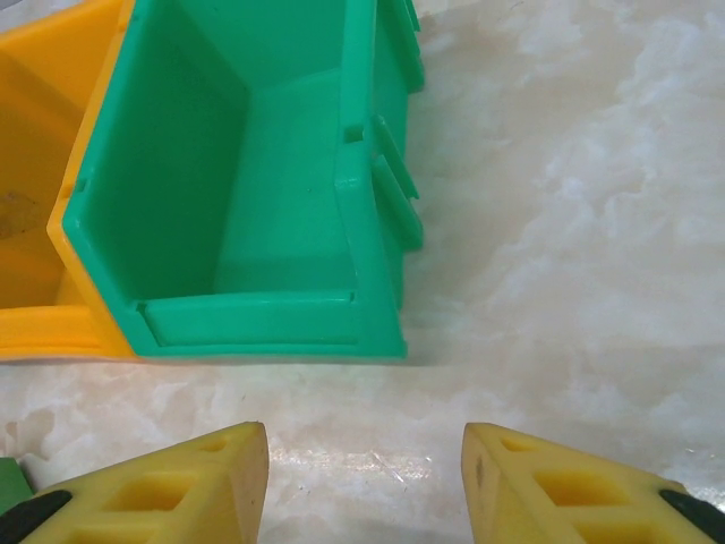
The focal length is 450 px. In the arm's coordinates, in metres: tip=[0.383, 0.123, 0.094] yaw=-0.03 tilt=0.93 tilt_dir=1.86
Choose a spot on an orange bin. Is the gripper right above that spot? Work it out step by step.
Orange bin: pixel (57, 59)
Spot straight below the gripper: (451, 456)
Error right in the picture: about -0.193 m
Error up in the picture: about 0.211 m
Picture right, in the arm's axes = (cos(yaw), sin(yaw)) = (cos(-0.03), sin(-0.03)) = (1.000, -0.030)
Picture up, in the arm's axes = (-sin(yaw), cos(yaw)) = (0.030, 1.000)
Move = error right * picture right + error up * picture up = -0.193 * (1.000, -0.030) + 0.211 * (0.030, 1.000) = (-0.187, 0.217) m
Goal = tip + move = (0.383, 0.123) + (-0.187, 0.217) = (0.196, 0.340) m
Distance to move = sqrt((-0.187)^2 + 0.217^2) = 0.286 m
Lined up (within 0.02 m)? 0.286 >= 0.02, so no
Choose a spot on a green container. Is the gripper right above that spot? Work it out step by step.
Green container: pixel (240, 220)
Spot straight below the gripper: (451, 456)
Error right in the picture: about -0.102 m
Error up in the picture: about 0.118 m
Picture right, in the arm's axes = (cos(yaw), sin(yaw)) = (cos(-0.03), sin(-0.03)) = (1.000, -0.030)
Picture up, in the arm's axes = (-sin(yaw), cos(yaw)) = (0.030, 1.000)
Move = error right * picture right + error up * picture up = -0.102 * (1.000, -0.030) + 0.118 * (0.030, 1.000) = (-0.098, 0.121) m
Goal = tip + move = (0.383, 0.123) + (-0.098, 0.121) = (0.285, 0.244) m
Distance to move = sqrt((-0.098)^2 + 0.121^2) = 0.156 m
Lined up (within 0.02 m)? 0.156 >= 0.02, so no
